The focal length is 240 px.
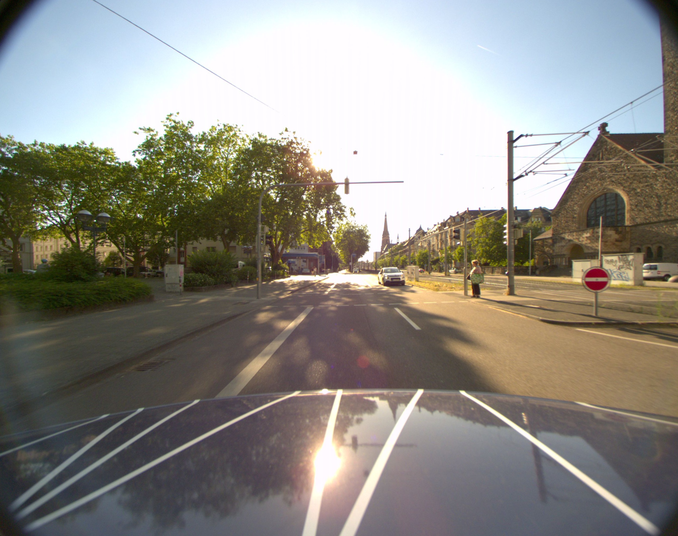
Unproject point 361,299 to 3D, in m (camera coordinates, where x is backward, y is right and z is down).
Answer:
(-12.00, 1.05, 1.46)

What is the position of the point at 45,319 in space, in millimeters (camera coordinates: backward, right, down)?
(-6599, -8178, 1359)

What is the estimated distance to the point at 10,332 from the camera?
18.9 ft

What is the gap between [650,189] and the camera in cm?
2893

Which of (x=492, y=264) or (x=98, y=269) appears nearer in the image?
(x=98, y=269)

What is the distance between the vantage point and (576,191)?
3845 centimetres

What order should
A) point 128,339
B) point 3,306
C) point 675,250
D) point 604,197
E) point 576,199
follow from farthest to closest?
point 576,199 > point 604,197 > point 675,250 > point 3,306 > point 128,339

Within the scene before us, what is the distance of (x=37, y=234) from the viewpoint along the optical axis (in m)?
38.8

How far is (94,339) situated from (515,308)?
12.0 meters

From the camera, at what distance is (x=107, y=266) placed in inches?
369

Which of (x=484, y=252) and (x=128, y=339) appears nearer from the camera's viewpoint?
(x=128, y=339)

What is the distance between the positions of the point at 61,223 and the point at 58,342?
53326 millimetres

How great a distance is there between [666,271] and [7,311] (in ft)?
148

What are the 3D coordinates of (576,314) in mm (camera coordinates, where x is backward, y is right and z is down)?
(-6938, 6868, 1280)

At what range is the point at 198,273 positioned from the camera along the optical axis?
16.0m

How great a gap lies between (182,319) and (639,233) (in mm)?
48939

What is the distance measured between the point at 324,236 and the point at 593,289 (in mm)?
33394

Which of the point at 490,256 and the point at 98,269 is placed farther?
the point at 490,256

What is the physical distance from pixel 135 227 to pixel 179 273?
27.9m

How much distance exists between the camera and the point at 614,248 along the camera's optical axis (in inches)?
1235

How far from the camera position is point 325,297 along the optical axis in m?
13.2

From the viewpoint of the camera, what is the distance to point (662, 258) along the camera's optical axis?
2798 centimetres

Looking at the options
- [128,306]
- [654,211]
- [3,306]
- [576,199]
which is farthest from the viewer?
[576,199]
